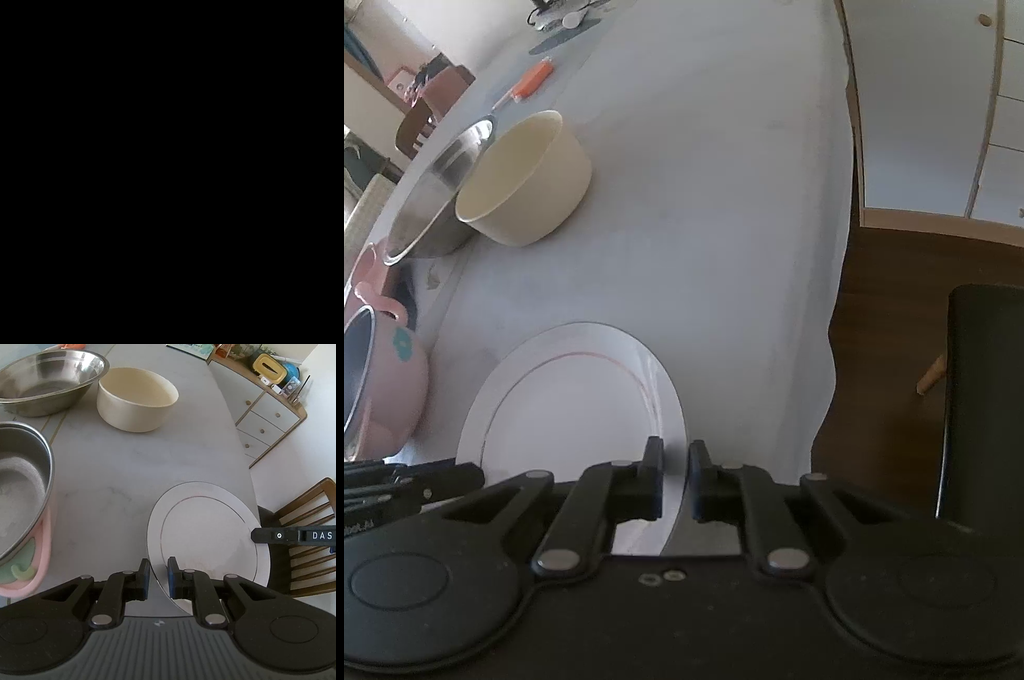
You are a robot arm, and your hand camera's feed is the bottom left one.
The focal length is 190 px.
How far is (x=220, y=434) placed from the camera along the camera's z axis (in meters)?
0.331

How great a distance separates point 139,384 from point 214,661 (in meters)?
0.324

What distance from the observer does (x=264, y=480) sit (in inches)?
41.91

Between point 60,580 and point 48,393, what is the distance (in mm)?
198

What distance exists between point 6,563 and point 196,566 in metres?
0.156

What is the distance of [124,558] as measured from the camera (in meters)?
0.177

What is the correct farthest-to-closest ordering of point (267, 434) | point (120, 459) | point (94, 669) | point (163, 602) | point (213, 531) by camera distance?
point (267, 434)
point (120, 459)
point (213, 531)
point (163, 602)
point (94, 669)

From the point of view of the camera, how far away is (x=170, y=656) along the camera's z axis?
0.042 m

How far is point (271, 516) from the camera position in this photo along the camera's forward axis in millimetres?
800

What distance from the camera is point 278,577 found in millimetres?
667

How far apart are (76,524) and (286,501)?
1016 millimetres

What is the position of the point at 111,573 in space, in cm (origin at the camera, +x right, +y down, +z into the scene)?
(-5.1, 5.6, 16.6)

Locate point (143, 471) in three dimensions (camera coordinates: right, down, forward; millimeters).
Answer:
(-30, -49, 227)

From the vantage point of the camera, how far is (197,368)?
1.570 ft

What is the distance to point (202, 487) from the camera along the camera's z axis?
0.209 metres

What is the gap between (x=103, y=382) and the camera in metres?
0.209

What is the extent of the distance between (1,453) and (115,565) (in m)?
0.155

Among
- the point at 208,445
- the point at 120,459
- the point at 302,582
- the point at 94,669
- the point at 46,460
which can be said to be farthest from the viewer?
the point at 302,582

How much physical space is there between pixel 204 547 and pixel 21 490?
7.13 inches

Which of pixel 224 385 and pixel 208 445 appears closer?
pixel 208 445

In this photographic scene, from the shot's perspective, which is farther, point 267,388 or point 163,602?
point 267,388

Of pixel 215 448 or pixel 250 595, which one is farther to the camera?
pixel 215 448

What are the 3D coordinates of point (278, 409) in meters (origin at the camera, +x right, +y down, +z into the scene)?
(0.551, -0.508, 0.746)
